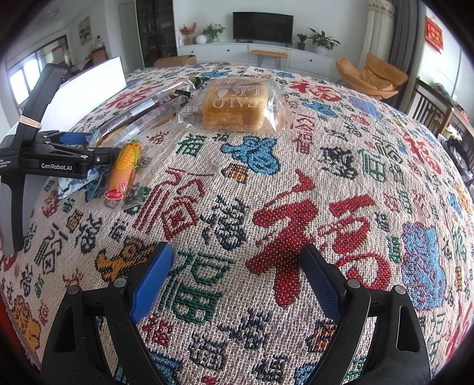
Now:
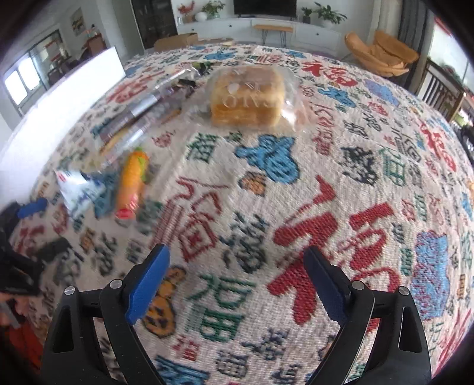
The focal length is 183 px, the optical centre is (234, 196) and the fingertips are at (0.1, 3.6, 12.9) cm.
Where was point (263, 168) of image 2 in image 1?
[245, 162]
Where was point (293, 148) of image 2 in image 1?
[274, 147]
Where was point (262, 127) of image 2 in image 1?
[247, 129]
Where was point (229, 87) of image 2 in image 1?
[219, 92]
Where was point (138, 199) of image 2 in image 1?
[128, 182]
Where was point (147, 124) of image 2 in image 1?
[144, 123]
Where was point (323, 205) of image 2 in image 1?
[302, 194]
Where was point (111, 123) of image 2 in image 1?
[111, 120]
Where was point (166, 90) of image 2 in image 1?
[163, 97]
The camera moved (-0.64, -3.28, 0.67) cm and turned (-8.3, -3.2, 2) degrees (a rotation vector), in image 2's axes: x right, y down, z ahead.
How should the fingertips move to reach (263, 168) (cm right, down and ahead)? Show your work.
Match in image 1: (245, 162)
Lens distortion: small
Corrected for the turn = (245, 162) rotated by (8.3, 3.2, -2) degrees = (254, 133)
Parallax in y = 133 − 168 = -35 px
Pixels from centre = 133 − 196 = -63 px
Depth = (focal length × move down − pixels from centre × move ahead) ÷ parallax = (183 × (-3.28) − (-63) × 0.67) ÷ (-35) = (-600.24 − (-42.21)) ÷ (-35) = -558.03 ÷ (-35) = 15.9 cm
Right of the camera = (x − centre x) × depth ÷ focal length = (263 − 234) × 15.9 ÷ 183 = 2.5 cm
Down from the camera = (y − centre y) × depth ÷ focal length = (168 − 196) × 15.9 ÷ 183 = -2.4 cm
Offset = (right, down, depth) − fingertips = (2.5, -2.4, 15.9) − (0.1, 3.6, 12.9) = (2.4, -6.0, 3.0) cm
Would closing now pinch that exact spot? no
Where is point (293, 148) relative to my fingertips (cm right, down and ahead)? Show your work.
Match in image 1: (274, 147)
Lens distortion: small
Corrected for the turn = (274, 147) rotated by (8.3, 3.2, -2) degrees = (285, 115)
Parallax in y = 115 − 148 = -33 px
Pixels from centre = 115 − 196 = -81 px
Depth = (focal length × move down − pixels from centre × move ahead) ÷ parallax = (183 × (-3.28) − (-81) × 0.67) ÷ (-33) = (-600.24 − (-54.27)) ÷ (-33) = -545.97 ÷ (-33) = 16.5 cm
Right of the camera ≈ 5.6 cm
Down from the camera ≈ -4.6 cm
Offset = (right, down, depth) − fingertips = (5.6, -4.6, 16.5) − (0.1, 3.6, 12.9) = (5.5, -8.2, 3.6) cm
Would closing now pinch that exact spot? no
